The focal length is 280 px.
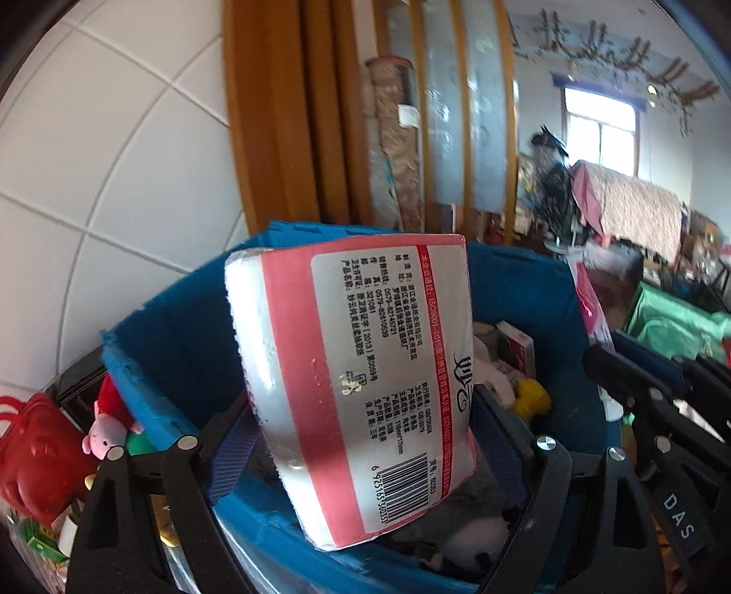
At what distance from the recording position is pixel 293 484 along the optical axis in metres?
0.08

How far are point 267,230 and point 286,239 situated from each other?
4.9 cm

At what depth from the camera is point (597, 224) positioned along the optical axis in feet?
6.91

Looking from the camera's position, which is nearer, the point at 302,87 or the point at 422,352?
the point at 422,352

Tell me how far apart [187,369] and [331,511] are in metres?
0.41

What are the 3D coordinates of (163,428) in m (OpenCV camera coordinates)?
(-0.149, 0.089, 0.155)

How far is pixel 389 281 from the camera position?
0.09 m

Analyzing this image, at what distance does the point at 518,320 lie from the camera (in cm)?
35.8

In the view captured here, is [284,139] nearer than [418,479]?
No

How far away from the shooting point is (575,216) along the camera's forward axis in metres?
2.37

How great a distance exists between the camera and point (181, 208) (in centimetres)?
56.4

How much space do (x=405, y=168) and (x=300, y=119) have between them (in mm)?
528

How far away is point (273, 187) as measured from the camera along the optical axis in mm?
664

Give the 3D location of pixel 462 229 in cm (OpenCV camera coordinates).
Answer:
(48.5, -38.9, 129.4)

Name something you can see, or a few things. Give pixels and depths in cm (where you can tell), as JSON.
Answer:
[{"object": "red plastic toy", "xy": [32, 457]}, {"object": "blue bin", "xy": [525, 297], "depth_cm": 34.0}, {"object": "pink pig plush", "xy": [107, 430]}, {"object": "yellow toy", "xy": [532, 397], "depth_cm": 27.6}, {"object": "pink-and-white tissue pack", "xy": [360, 365], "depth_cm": 8.5}]

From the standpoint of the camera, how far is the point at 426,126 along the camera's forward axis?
1082 millimetres

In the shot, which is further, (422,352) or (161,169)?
(161,169)

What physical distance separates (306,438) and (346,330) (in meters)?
0.04
